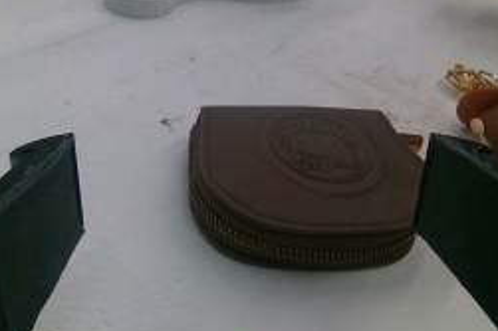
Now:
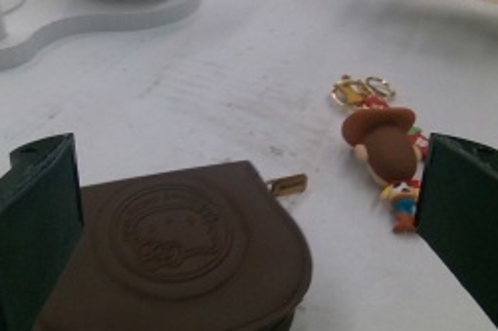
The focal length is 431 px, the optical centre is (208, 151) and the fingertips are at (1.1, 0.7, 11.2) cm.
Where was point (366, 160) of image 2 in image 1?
[482, 132]
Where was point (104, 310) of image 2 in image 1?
[269, 189]
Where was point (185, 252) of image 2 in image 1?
[333, 164]
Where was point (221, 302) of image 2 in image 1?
[364, 204]
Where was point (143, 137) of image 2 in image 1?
[273, 87]
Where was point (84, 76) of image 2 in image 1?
[216, 33]
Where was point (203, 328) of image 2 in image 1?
[351, 218]
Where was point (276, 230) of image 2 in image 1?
[407, 166]
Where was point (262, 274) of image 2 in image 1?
[398, 192]
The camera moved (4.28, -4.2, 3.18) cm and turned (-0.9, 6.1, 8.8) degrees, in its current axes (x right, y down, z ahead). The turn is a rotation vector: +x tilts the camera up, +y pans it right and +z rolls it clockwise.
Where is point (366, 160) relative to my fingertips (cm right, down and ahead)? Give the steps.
Same point in image 1: (482, 132)
Lens distortion: small
Corrected for the turn = (482, 132) rotated by (0.9, -6.1, -8.8) degrees = (416, 91)
Shift in y = 91 - 160 = -69 px
Pixels from centre = 91 - 151 = -60 px
Depth = (focal length * move down - pixels from centre * move ahead) / shift = (431 * (-4.2) - (-60) * 3.18) / (-69) = (-1810.2 - (-190.8)) / (-69) = -1619.4 / (-69) = 23.5 cm
Right of the camera = (x - centre x) * depth / focal length = (366 - 208) * 23.5 / 431 = 8.6 cm
Down from the camera = (y - centre y) * depth / focal length = (160 - 151) * 23.5 / 431 = 0.5 cm
From the fingertips = (right, down, depth) - fingertips = (8.6, 0.5, 23.5) - (1.1, 0.7, 11.2) = (7.5, -0.2, 12.3) cm
Would the fingertips close on that exact spot? no
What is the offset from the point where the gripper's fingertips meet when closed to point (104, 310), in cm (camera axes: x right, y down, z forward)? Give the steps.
Same point in image 1: (269, 189)
Lens distortion: small
Corrected for the turn = (269, 189) rotated by (0.9, -6.1, -8.8) degrees = (227, 176)
Shift in y = 176 - 310 = -134 px
Pixels from centre = 176 - 151 = 25 px
Depth = (focal length * move down - pixels from centre * move ahead) / shift = (431 * (-4.2) - 25 * 3.18) / (-134) = (-1810.2 - 79.5) / (-134) = -1889.7 / (-134) = 14.1 cm
Right of the camera = (x - centre x) * depth / focal length = (104 - 208) * 14.1 / 431 = -3.4 cm
Down from the camera = (y - centre y) * depth / focal length = (310 - 151) * 14.1 / 431 = 5.2 cm
From the fingertips = (right, down, depth) - fingertips = (-3.4, 5.2, 14.1) - (1.1, 0.7, 11.2) = (-4.5, 4.5, 2.9) cm
Would the fingertips close on that exact spot? no
